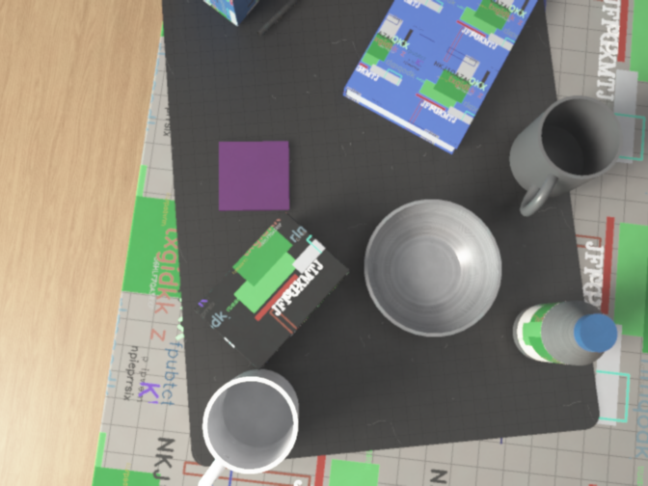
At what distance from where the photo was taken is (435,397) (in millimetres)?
676

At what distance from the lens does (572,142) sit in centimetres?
70.7

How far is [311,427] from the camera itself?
26.34 inches

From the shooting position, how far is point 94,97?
165.6 centimetres

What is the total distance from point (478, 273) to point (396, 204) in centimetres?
10.4

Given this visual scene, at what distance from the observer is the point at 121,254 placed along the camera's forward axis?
161.2 cm

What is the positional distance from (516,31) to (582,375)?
34.6 centimetres

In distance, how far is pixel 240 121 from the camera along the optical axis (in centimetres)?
70.4

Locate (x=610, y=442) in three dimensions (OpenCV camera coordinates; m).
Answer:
(0.276, 0.192, 0.676)

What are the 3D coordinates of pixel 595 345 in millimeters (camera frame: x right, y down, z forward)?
(213, 80, 550)

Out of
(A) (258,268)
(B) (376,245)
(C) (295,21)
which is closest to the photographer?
(A) (258,268)

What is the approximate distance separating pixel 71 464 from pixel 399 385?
1.135m

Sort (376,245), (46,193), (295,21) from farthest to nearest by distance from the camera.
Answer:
(46,193)
(295,21)
(376,245)

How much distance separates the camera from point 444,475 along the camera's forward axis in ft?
2.191

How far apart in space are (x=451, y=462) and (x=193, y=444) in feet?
0.809

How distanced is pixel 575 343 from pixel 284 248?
10.10 inches

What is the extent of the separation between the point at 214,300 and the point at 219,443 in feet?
0.398

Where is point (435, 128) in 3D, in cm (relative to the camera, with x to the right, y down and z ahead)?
(10.9, -11.2, 68.6)

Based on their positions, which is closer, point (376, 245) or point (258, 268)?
point (258, 268)

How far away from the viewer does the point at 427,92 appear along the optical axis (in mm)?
691

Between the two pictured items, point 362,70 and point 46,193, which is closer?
point 362,70

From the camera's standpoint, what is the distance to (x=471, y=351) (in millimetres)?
682

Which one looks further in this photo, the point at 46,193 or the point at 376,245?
the point at 46,193
